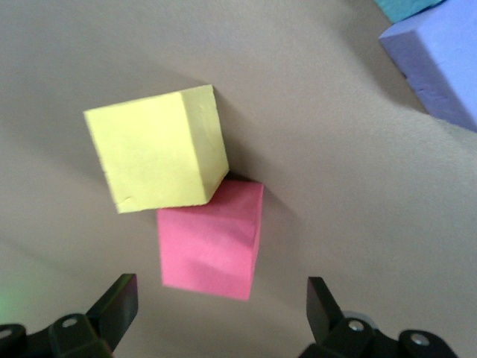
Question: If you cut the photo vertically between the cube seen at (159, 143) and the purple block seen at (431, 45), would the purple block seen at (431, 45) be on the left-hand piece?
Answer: No

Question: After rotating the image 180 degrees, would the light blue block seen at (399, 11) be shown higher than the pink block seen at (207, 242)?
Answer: No

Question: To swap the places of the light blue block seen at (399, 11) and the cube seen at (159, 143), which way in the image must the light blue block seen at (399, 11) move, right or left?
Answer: Left

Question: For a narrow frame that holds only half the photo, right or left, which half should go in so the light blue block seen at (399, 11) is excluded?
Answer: Left

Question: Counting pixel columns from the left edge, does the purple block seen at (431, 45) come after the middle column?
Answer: Yes

